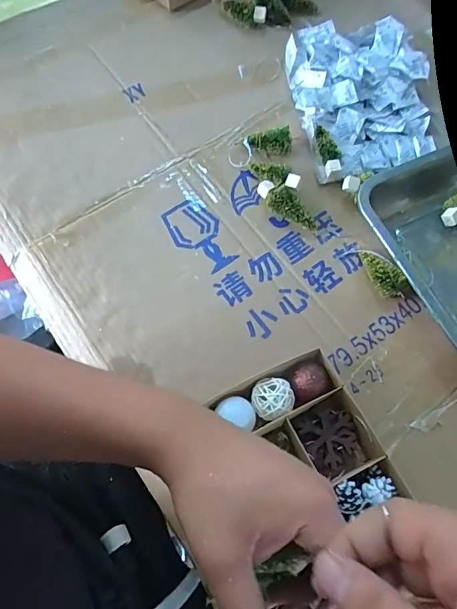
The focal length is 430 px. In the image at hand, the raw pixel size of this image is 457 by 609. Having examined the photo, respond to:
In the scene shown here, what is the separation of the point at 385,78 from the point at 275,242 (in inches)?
10.18

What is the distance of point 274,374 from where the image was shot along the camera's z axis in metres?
0.413

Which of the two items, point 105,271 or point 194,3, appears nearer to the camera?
point 105,271

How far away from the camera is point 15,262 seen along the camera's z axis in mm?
498

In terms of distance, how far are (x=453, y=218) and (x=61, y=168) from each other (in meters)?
0.470

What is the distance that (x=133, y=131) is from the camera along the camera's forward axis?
21.79 inches

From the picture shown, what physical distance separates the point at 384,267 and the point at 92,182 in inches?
13.96

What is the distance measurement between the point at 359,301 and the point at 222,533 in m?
0.319

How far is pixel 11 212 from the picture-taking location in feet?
1.678

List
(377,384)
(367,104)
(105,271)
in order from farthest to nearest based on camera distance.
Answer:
(367,104)
(105,271)
(377,384)

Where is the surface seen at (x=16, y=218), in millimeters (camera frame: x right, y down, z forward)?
(-251, -103, 512)

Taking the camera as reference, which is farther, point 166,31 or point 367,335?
point 166,31

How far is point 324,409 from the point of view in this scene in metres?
0.414

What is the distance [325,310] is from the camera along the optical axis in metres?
0.472

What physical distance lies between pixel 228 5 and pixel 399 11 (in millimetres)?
263

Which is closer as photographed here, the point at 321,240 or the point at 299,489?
the point at 299,489

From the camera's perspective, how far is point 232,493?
22.6 centimetres

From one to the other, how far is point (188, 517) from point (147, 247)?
1.094 feet

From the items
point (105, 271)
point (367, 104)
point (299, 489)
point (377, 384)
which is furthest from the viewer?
point (367, 104)

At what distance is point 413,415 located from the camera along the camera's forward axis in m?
0.430

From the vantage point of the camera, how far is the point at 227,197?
1.712 ft

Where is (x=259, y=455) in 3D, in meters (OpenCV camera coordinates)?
(0.017, 0.084, 0.240)

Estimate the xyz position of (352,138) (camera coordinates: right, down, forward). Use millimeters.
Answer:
(154, -206, 537)
